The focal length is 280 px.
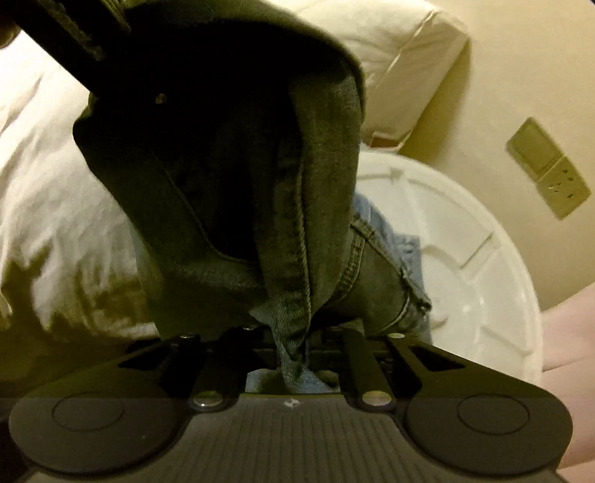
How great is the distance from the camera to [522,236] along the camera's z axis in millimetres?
307

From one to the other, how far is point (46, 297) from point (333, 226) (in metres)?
0.320

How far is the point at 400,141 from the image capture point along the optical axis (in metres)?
0.393

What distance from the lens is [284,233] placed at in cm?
7.9

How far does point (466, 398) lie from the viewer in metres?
0.049

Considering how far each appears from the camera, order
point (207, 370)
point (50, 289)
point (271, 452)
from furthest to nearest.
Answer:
point (50, 289), point (207, 370), point (271, 452)

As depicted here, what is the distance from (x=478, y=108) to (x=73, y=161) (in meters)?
0.474

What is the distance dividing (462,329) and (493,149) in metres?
0.237

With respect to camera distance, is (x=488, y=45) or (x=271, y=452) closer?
(x=271, y=452)

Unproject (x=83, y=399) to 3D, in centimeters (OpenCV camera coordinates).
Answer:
(-4.9, 3.6, 4.4)

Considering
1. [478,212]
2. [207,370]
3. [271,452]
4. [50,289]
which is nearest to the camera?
[271,452]

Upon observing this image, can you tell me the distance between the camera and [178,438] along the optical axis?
4.1 cm

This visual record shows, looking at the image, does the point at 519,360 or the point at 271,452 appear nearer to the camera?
the point at 271,452

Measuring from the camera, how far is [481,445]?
35 mm

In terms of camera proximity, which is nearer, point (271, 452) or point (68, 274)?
point (271, 452)

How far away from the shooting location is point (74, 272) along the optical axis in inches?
8.95

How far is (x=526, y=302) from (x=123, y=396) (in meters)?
0.374

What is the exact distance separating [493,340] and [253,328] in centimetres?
28.7

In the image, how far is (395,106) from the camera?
1.115 ft

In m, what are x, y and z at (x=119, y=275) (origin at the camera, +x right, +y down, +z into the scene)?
(-0.182, 0.034, 0.250)

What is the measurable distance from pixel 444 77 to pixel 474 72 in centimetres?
4.8

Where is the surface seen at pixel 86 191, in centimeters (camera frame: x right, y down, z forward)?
(-20.2, -5.0, 21.7)

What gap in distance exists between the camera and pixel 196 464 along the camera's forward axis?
3.5 centimetres
